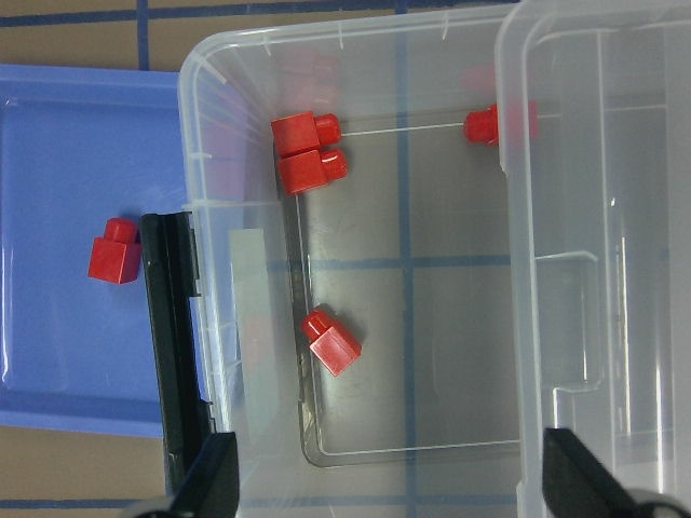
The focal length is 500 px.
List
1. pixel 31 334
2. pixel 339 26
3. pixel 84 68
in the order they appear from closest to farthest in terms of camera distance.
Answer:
pixel 339 26 < pixel 84 68 < pixel 31 334

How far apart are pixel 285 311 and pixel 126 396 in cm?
18.5

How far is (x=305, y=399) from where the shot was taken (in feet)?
1.582

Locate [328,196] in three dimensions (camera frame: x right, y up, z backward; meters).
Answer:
(-0.018, 0.060, -0.465)

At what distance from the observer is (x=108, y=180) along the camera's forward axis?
47.4 centimetres

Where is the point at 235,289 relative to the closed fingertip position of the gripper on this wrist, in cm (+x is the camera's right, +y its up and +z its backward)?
(-8.7, 3.8, -17.3)

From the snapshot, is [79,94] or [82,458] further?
[82,458]

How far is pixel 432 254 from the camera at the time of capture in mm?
468

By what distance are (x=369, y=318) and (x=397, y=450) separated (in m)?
0.132

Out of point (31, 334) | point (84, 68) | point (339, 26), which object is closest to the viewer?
point (339, 26)

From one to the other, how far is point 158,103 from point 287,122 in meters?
0.132

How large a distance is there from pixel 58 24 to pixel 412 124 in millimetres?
342

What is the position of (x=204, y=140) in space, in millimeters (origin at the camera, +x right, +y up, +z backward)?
(-88, 73, -305)

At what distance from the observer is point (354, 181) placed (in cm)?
46.3

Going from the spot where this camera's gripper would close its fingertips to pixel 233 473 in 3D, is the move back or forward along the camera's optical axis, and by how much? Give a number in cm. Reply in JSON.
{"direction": "back", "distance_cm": 1.8}

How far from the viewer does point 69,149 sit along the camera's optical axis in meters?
0.472

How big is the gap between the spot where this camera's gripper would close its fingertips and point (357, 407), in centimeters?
33.2

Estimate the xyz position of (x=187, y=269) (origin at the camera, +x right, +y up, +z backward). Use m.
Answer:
(-0.100, -0.005, -0.310)

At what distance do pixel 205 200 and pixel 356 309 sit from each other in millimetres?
212

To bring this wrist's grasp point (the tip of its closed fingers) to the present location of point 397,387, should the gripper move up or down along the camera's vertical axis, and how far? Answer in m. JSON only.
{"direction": "down", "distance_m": 0.064}

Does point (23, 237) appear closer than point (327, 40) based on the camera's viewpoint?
No

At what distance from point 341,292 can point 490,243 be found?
146 millimetres

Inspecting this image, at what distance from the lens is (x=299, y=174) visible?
1.408ft

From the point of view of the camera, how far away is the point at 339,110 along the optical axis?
439 mm

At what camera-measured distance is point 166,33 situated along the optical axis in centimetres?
46.1

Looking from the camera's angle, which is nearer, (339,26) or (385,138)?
(339,26)

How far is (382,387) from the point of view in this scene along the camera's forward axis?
0.480 metres
